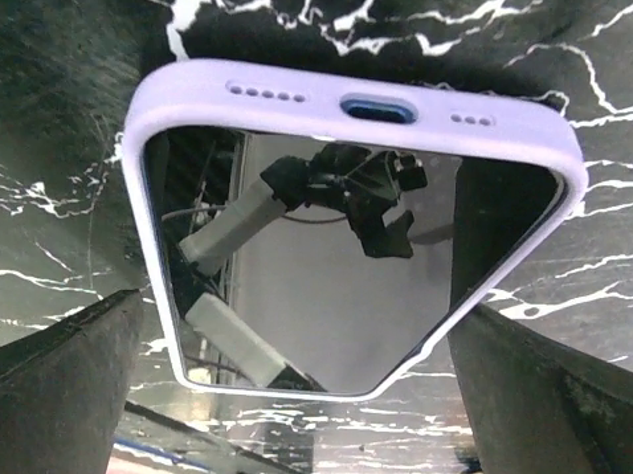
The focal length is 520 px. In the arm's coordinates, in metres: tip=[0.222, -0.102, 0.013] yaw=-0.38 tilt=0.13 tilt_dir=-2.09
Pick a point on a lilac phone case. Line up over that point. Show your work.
Lilac phone case: pixel (237, 95)
Where the gripper would land: (293, 303)
Gap right in the image ≈ -0.008 m
Gap up in the image ≈ 0.084 m
Image right, in the arm's axes = (cos(yaw), sin(yaw)) = (cos(-0.38), sin(-0.38)) = (0.929, -0.371)
Image up, in the arm's axes = (-sin(yaw), cos(yaw)) = (0.371, 0.929)
Move = gap right · image right + gap up · image up = -0.008 · (0.929, -0.371) + 0.084 · (0.371, 0.929) = (0.024, 0.081) m
Goal = tip + move = (0.222, -0.102) + (0.024, 0.081) = (0.246, -0.021) m
Length of the move = √(0.024² + 0.081²) = 0.084 m
Lined up already (within 0.02 m)? 0.084 ≥ 0.02, so no
